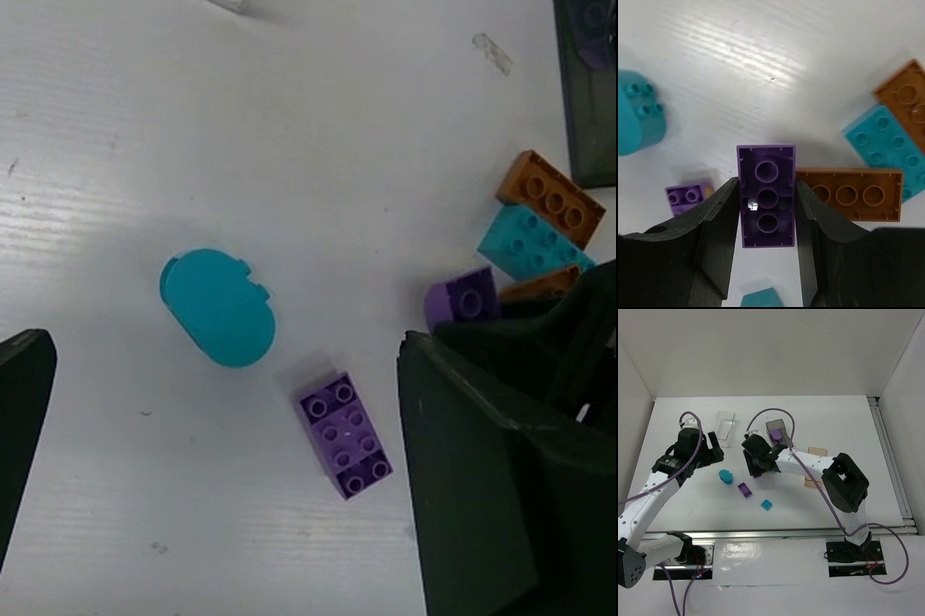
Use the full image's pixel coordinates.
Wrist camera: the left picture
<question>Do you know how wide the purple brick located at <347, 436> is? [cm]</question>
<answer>3.2</answer>
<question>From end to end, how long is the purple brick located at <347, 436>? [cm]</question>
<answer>6.2</answer>
